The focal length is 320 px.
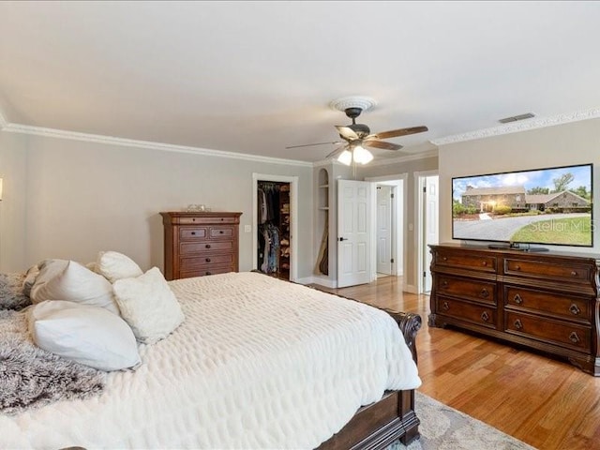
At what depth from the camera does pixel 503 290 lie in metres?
3.34

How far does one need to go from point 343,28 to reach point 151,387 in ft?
6.33

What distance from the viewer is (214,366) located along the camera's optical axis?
131 cm

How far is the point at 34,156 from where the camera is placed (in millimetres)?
3771

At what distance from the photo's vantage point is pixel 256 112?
3.16m

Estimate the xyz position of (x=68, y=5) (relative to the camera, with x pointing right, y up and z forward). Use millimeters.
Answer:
(-1133, 1078, 1585)

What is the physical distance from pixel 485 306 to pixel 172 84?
12.2 ft

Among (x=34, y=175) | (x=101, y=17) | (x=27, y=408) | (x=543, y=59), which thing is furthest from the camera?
(x=34, y=175)

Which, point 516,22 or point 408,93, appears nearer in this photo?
point 516,22

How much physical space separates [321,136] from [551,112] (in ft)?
7.88

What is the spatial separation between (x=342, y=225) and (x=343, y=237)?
0.72 feet

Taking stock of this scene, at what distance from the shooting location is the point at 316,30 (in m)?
1.78

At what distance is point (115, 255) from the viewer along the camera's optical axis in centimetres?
180

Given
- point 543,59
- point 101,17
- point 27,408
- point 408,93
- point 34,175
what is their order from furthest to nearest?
point 34,175 > point 408,93 > point 543,59 > point 101,17 > point 27,408

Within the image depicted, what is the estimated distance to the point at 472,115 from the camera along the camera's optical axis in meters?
3.29

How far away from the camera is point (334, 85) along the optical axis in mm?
2527

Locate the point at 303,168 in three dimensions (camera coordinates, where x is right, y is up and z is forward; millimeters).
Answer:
(62, 1072, 6109)

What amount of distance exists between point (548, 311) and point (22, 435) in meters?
3.79

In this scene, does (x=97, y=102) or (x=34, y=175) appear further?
(x=34, y=175)

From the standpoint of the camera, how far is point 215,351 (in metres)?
1.43

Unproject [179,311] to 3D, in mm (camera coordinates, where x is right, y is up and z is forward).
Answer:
(-661, -476, 1772)

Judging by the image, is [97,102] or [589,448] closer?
[589,448]

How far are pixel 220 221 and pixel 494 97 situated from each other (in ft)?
11.3
